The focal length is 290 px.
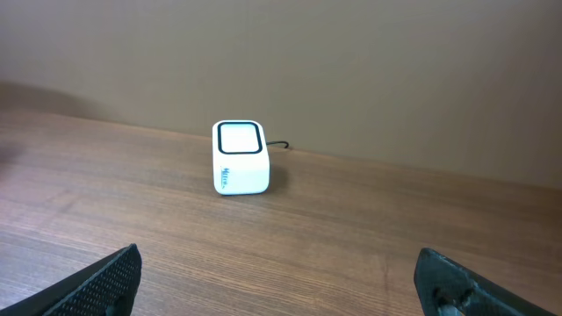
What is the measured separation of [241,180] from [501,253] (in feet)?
1.24

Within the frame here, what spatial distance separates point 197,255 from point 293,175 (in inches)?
9.70

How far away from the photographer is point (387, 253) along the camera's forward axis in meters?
0.36

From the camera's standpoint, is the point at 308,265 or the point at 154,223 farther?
the point at 154,223

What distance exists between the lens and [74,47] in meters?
0.67

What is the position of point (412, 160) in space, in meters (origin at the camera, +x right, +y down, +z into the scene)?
(0.283, 0.006, 0.600)

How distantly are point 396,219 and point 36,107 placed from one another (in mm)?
940

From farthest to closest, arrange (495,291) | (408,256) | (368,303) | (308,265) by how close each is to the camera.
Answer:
1. (408,256)
2. (308,265)
3. (368,303)
4. (495,291)

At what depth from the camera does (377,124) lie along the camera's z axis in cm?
58.4

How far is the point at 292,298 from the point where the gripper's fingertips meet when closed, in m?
0.23

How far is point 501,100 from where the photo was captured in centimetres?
51.4

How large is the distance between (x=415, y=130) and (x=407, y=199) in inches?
6.43

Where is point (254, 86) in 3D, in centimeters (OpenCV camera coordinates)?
(-5.2, -15.1, 61.0)

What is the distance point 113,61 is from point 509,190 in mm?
884

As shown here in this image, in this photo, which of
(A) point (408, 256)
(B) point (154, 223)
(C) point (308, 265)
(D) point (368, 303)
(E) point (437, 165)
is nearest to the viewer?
(D) point (368, 303)

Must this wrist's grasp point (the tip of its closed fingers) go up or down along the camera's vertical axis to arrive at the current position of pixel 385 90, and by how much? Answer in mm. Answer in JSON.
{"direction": "up", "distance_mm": 164}

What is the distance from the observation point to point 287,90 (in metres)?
0.60

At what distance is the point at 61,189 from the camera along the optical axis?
1.463 ft

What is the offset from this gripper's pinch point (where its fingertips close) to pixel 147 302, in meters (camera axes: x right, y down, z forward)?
(-0.129, 0.109, 0.185)

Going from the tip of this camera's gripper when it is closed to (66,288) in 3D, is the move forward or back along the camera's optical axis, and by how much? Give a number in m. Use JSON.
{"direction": "back", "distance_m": 0.030}

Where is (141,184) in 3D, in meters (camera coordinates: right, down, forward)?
(-0.227, 0.046, 0.472)

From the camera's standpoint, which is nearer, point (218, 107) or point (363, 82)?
point (363, 82)

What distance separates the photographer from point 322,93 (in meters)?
0.58

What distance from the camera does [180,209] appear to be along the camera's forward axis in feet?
1.37

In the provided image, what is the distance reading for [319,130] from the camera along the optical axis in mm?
618

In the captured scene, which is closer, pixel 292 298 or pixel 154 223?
pixel 292 298

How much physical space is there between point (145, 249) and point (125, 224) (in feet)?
0.21
